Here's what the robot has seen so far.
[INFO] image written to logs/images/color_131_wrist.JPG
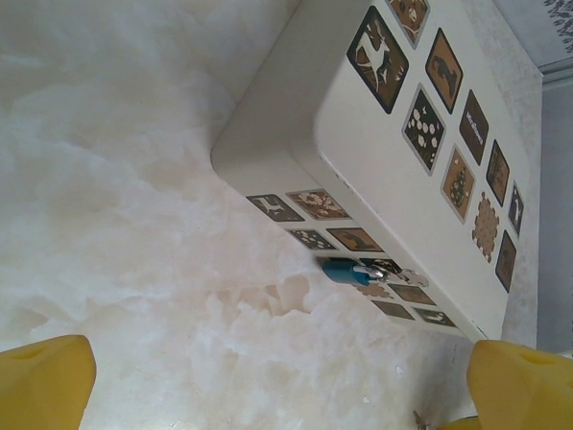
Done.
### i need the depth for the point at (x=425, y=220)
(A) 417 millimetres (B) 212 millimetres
B

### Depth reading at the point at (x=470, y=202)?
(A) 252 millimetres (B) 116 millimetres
A

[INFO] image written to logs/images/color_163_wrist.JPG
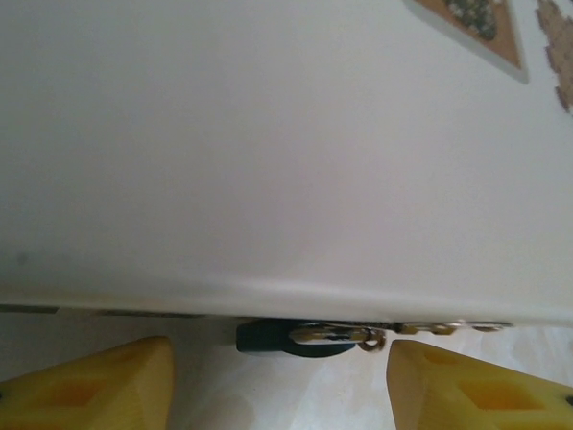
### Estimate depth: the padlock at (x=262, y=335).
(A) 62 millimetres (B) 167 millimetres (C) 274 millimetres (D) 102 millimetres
D

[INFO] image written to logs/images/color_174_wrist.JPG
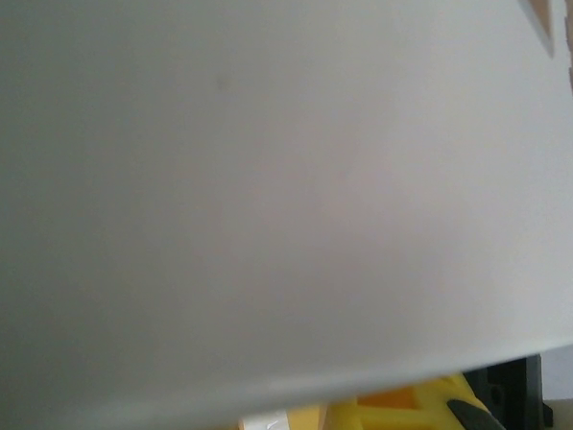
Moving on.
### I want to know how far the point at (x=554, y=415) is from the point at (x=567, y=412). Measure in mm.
5 millimetres.

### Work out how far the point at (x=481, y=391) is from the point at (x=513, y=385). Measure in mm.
16 millimetres.

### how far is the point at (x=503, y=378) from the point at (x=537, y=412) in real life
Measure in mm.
14 millimetres.

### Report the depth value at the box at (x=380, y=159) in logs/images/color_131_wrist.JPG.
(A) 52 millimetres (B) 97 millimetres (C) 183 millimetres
C

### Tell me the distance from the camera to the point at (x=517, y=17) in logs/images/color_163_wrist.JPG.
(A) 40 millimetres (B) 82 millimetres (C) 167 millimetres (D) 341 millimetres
B

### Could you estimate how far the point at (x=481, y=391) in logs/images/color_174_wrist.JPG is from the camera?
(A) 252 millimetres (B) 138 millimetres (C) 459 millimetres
B

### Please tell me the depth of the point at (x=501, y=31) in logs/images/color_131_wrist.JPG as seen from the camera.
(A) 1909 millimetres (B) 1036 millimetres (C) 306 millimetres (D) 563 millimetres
D

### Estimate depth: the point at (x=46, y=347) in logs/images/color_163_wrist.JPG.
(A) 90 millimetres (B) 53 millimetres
A

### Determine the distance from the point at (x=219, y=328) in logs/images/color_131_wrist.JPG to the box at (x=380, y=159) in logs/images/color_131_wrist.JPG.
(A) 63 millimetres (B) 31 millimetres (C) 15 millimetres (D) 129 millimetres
D

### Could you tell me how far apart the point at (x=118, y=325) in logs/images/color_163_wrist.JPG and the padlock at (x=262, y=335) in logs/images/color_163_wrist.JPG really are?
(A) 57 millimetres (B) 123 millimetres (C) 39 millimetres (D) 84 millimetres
C

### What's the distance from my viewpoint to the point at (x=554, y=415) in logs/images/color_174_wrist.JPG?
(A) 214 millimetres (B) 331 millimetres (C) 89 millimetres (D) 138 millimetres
D

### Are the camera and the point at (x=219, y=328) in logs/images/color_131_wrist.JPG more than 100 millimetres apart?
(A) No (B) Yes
B

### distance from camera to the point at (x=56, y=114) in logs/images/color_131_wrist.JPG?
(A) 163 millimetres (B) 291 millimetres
A

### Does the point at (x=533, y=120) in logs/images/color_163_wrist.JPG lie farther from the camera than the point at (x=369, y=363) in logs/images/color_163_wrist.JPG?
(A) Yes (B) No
B

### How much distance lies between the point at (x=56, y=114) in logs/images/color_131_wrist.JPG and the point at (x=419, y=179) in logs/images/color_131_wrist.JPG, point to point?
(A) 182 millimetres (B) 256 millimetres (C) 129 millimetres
A

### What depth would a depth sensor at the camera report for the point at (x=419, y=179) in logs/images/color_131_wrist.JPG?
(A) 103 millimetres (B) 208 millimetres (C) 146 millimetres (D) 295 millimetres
B

